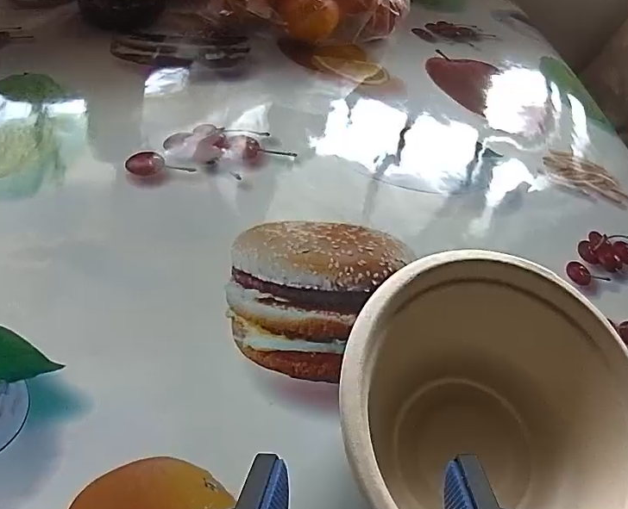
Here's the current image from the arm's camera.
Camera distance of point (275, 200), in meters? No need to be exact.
0.26 meters
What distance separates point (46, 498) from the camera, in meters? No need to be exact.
0.15 meters
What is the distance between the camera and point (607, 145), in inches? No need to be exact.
15 inches
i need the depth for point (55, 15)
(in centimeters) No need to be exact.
32 centimeters
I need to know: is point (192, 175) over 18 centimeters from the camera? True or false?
true
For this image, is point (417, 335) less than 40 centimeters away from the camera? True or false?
true
